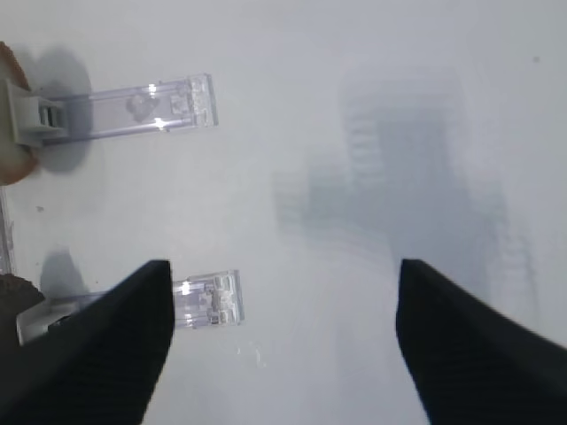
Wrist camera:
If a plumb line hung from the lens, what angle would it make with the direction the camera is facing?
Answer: 5°
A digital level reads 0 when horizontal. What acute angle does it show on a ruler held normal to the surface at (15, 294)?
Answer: 2°
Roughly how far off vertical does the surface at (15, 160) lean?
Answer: 6°
